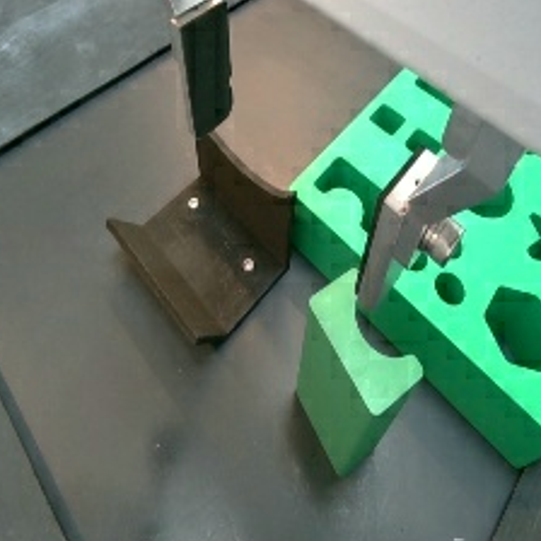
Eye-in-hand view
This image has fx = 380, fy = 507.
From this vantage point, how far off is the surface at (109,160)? 15.5 inches
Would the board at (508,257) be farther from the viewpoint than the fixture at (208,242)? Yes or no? no
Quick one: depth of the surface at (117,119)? 16.6 inches
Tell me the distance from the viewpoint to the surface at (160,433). 10.9 inches
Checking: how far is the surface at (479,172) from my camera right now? 3.4 inches
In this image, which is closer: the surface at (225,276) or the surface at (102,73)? the surface at (225,276)
